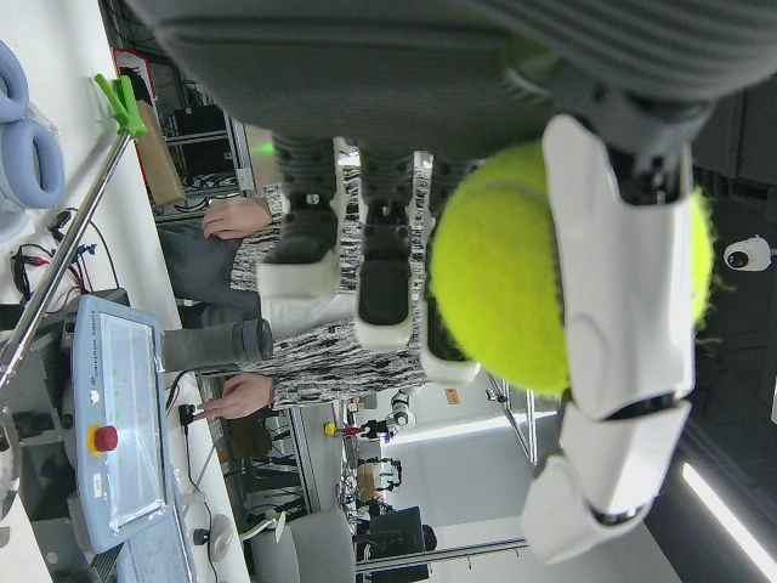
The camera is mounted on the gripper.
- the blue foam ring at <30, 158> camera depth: 0.62 m
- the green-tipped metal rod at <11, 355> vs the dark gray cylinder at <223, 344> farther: The dark gray cylinder
